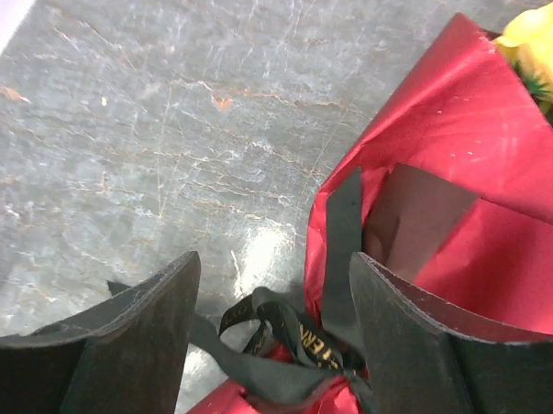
Straight-line distance, the surface at 223,188 to the surface at 278,44? Reply in plain English.
I get 14.2 cm.

What's the distance between the surface at 419,14 and the surface at 142,270? Reply in plain English.
About 33.4 cm apart.

Let me know whether the surface at 278,44 is farther from the camera than 80 cm. (Y/N)
N.

Could you work out the distance between the surface at 222,394 and the surface at 351,353? Reply in plain English.
Looks like 10.2 cm.

Which sits further from the lens, the surface at 142,270 or the surface at 351,353? Reply in plain English.
The surface at 142,270 is farther.

Estimate depth: the surface at 223,188. Reply in plain English.
32.3 cm.

